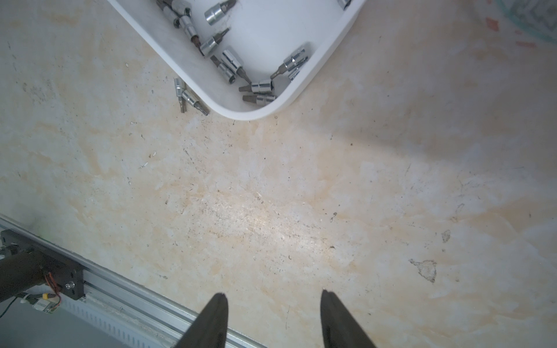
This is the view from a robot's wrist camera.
- How much do the fingers need to go left or right to get in line with the white storage box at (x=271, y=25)? In centimeters, please.
- 0.5 centimetres left
- Check the wrist cam and decide if the hand goes up or down to aim at the white storage box.
- Up
- How far in the gripper's pointing direction does the white storage box lie beyond the fingertips? In centimeters, please.
- Approx. 17.1 centimetres
